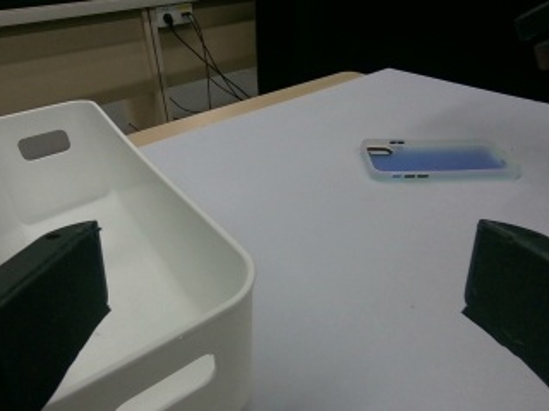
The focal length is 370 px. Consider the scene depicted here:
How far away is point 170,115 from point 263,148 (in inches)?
60.02

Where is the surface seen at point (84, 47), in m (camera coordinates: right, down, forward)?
(-0.771, -0.646, 1.468)

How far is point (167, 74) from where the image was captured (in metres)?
1.737

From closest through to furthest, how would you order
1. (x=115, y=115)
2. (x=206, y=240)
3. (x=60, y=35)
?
(x=206, y=240) → (x=60, y=35) → (x=115, y=115)

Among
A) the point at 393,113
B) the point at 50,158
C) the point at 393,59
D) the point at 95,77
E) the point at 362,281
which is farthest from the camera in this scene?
the point at 95,77

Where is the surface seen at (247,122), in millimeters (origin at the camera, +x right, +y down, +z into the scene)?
(-37, -115, 515)

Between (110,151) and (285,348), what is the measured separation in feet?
0.689

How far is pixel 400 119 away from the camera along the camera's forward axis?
518 mm

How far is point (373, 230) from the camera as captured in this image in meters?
0.320

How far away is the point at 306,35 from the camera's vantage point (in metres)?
1.473

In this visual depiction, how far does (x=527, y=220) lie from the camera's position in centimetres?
33.1

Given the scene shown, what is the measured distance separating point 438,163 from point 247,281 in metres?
0.333

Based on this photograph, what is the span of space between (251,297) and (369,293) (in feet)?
0.466

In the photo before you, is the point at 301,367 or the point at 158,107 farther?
the point at 158,107

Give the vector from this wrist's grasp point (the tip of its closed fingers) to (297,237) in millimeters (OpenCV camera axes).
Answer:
(15, 19, 199)

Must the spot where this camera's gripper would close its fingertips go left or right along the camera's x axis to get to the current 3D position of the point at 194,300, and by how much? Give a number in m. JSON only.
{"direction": "left", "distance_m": 0.056}

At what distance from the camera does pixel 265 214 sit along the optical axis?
0.339 meters

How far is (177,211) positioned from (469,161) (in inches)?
13.39

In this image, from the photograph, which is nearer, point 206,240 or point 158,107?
point 206,240

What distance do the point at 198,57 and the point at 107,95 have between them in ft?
1.534

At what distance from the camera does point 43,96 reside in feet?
4.751

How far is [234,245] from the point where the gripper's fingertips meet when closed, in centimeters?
5.0

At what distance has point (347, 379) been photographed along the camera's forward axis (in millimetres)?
211

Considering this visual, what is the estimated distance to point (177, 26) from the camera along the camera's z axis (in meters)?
1.645

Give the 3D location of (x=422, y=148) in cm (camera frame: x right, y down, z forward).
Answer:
(17.1, -6.7, 44.0)

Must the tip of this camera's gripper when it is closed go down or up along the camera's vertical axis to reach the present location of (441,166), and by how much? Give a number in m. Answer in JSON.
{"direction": "up", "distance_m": 0.049}
